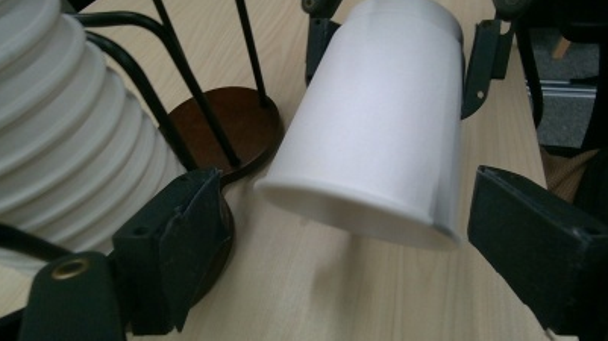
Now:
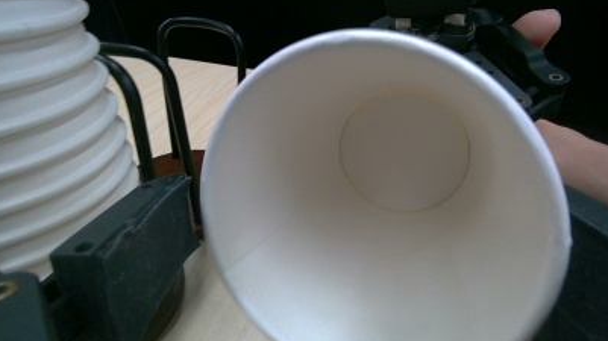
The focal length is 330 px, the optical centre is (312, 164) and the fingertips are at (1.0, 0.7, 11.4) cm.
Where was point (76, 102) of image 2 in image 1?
[86, 102]
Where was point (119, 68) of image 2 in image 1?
[112, 46]
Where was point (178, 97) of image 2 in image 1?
[181, 55]
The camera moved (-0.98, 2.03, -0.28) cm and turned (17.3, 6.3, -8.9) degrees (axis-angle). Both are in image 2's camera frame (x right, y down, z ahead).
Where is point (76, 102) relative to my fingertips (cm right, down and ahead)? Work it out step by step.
Match in image 1: (86, 102)
Lens distortion: small
Corrected for the turn = (86, 102) rotated by (-17.3, -6.3, 8.9) degrees = (41, 162)
Parallax in y = 162 - 102 = 60 px
Pixels from centre = 162 - 164 = -2 px
Depth = (focal length * move down - pixels from centre * move ahead) / parallax = (330 * 2.03 - (-2) * (-0.28)) / 60 = (669.9 - 0.56) / 60 = 669.34 / 60 = 11.2 cm
Right of the camera = (x - centre x) * depth / focal length = (76 - 312) * 11.2 / 330 = -8.0 cm
Down from the camera = (y - centre y) * depth / focal length = (102 - 164) * 11.2 / 330 = -2.1 cm
From the fingertips = (right, down, depth) - fingertips = (-8.0, -2.1, 11.2) - (1.0, 0.7, 11.4) = (-9.0, -2.8, -0.2) cm
Between the fingers? no
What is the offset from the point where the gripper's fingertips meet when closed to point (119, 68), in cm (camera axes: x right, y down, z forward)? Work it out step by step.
Match in image 1: (112, 46)
Lens distortion: small
Corrected for the turn = (112, 46) rotated by (-17.3, -6.3, 8.9) degrees = (90, 114)
Parallax in y = 114 - 68 = 46 px
Pixels from centre = 114 - 164 = -50 px
Depth = (focal length * move down - pixels from centre * move ahead) / parallax = (330 * 2.03 - (-50) * (-0.28)) / 46 = (669.9 - 14) / 46 = 655.9 / 46 = 14.3 cm
Right of the camera = (x - centre x) * depth / focal length = (119 - 312) * 14.3 / 330 = -8.4 cm
Down from the camera = (y - centre y) * depth / focal length = (68 - 164) * 14.3 / 330 = -4.2 cm
From the fingertips = (right, down, depth) - fingertips = (-8.4, -4.2, 14.3) - (1.0, 0.7, 11.4) = (-9.4, -4.9, 2.9) cm
Between the fingers? no
